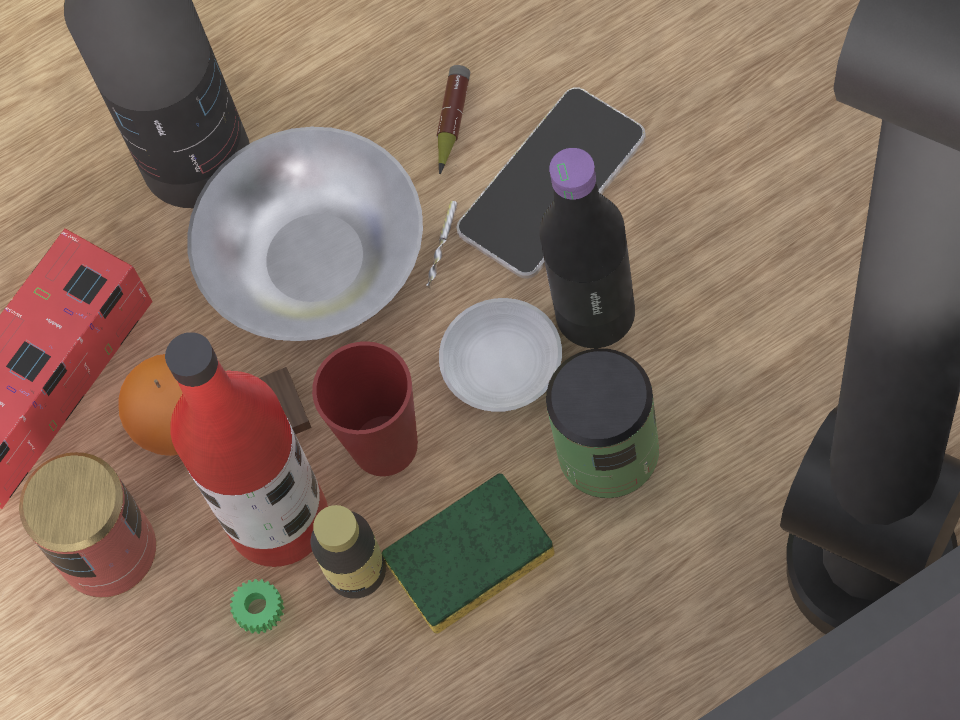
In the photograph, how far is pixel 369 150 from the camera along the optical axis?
1.884 metres

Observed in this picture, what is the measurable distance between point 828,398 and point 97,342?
0.544 m

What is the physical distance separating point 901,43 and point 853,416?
37.1cm

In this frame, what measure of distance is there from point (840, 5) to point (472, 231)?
344 mm

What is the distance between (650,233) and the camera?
1.877 metres

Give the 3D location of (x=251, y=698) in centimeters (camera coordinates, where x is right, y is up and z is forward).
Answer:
(-16.3, -24.2, 176.5)

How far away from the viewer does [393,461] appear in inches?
70.57

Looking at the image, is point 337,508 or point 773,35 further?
point 773,35

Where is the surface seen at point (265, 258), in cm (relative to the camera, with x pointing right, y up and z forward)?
(-16.5, 7.8, 190.0)

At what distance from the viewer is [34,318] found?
1833 millimetres

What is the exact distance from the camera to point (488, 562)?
1760 millimetres

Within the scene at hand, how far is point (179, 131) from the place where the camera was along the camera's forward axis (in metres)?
1.821

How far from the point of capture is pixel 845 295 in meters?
1.839

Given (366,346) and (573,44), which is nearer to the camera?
(366,346)

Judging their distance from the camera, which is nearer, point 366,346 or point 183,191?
point 366,346

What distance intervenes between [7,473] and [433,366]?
32.5 centimetres

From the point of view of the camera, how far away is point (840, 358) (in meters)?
1.819
